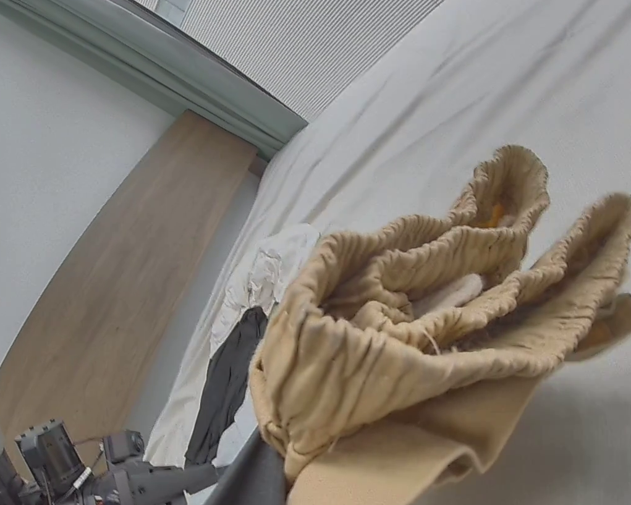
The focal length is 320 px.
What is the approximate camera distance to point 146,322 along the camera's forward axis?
905mm

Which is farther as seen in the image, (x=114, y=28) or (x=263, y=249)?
(x=114, y=28)

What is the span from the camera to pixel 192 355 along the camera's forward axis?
0.845 m

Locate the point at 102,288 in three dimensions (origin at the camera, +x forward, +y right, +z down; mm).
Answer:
(870, -656, 113)

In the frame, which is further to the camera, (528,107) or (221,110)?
(221,110)

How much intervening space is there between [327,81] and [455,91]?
87.4 cm

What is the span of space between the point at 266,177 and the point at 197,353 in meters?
0.804

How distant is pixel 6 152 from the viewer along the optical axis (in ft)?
2.724

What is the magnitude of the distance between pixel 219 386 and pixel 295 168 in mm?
721

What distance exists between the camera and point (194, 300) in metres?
1.041

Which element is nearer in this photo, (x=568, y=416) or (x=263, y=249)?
(x=568, y=416)

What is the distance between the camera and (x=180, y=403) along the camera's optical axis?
74.2 cm

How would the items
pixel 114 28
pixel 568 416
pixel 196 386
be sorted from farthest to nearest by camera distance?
pixel 114 28 > pixel 196 386 > pixel 568 416

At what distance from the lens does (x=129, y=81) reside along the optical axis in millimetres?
1215

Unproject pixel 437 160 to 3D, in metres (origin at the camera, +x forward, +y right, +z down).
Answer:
(0.434, 0.175, -0.130)

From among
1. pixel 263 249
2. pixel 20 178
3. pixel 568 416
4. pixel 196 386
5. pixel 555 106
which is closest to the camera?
pixel 568 416

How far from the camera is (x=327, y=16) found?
1017mm

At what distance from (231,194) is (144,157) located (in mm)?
380

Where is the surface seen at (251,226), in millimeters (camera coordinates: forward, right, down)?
(1112, -226, -91)

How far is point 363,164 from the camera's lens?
624 millimetres

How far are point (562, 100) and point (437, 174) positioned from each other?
0.603ft

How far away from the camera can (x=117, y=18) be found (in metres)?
0.963

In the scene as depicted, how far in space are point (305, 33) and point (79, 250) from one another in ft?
3.696
